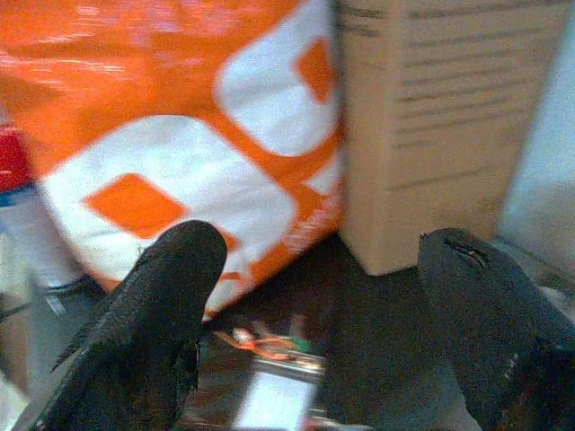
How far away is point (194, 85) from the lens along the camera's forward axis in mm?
273

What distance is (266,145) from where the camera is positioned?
12.78 inches

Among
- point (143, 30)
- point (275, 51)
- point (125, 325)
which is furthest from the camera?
point (275, 51)

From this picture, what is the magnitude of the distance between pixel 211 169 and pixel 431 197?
0.731ft

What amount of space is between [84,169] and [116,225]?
5.2 centimetres

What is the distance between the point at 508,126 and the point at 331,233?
0.231 metres

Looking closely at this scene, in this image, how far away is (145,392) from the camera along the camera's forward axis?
6.3cm

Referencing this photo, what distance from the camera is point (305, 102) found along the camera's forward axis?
0.329 meters

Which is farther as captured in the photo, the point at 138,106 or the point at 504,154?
the point at 504,154

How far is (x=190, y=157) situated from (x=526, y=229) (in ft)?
1.358

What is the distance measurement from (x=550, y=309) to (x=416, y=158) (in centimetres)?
29.4

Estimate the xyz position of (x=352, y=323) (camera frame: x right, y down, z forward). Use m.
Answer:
(0.063, 0.110, 0.372)

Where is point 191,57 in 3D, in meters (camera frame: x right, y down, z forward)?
(-0.071, -0.113, 0.263)

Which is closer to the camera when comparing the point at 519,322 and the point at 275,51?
the point at 519,322

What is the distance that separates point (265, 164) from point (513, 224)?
1.121 feet

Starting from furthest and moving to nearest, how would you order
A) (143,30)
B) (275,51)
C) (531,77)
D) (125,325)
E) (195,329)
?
(531,77), (275,51), (143,30), (195,329), (125,325)

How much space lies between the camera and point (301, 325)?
0.371 meters

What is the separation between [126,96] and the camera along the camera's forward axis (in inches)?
10.18

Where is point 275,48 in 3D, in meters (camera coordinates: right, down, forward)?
(-0.012, -0.132, 0.289)

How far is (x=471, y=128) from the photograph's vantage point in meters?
0.341

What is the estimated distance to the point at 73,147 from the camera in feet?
0.873

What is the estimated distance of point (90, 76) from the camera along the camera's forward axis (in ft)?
0.813

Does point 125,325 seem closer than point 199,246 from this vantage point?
Yes
